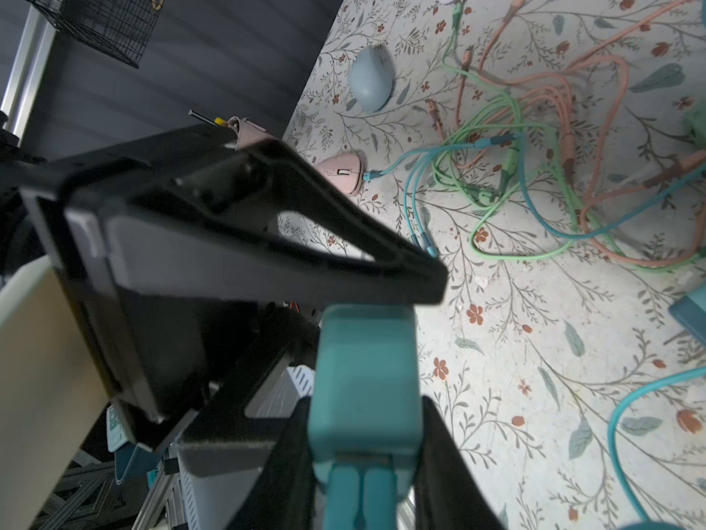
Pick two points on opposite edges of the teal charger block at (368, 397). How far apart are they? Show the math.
True size: about 2.6 cm
Edges: (314, 390), (421, 405)
Size in the image = sqrt((421 - 314)^2 + (405 - 390)^2) = 108 px
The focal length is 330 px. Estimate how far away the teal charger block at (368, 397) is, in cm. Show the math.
Depth = focal length * true size / size in the image = 330 * 2.6 / 108 = 7.9 cm
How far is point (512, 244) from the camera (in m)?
0.315
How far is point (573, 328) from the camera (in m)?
0.266
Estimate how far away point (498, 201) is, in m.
0.327
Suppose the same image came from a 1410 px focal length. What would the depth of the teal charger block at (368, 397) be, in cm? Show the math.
Depth = focal length * true size / size in the image = 1410 * 2.6 / 108 = 33.9 cm
